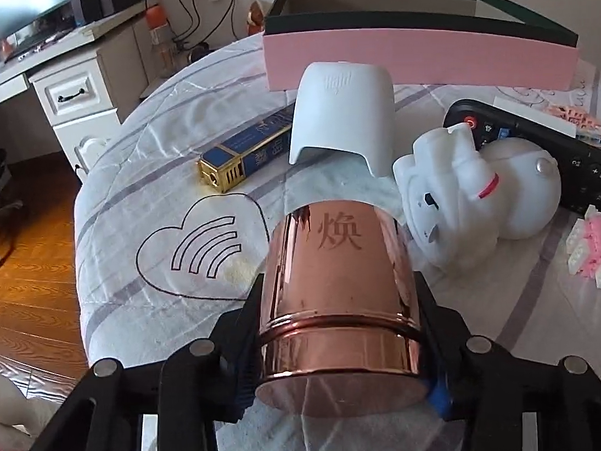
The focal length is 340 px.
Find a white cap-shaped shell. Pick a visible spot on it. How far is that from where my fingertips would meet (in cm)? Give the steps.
Where the fingertips would meet: pixel (336, 283), depth ~ 13.1 cm
White cap-shaped shell: pixel (344, 120), depth ~ 15.7 cm
Ahead = object depth - fingertip depth = 15.7 - 13.1 = 2.6 cm
Right of the fingertips ~ 0.4 cm
Down from the fingertips ~ -7.0 cm
Total distance = sqrt(ahead**2 + right**2 + down**2) = sqrt(2.6**2 + 0.4**2 + (-7.0)**2) = 7.5 cm
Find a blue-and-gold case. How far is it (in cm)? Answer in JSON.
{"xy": [246, 158], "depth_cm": 16.9}
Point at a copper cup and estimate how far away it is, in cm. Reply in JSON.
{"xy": [339, 306], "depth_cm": 7.7}
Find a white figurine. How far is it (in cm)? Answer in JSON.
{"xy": [476, 207], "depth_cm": 10.8}
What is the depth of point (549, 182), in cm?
11.2
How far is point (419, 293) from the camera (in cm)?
9.5
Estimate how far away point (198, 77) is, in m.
0.283
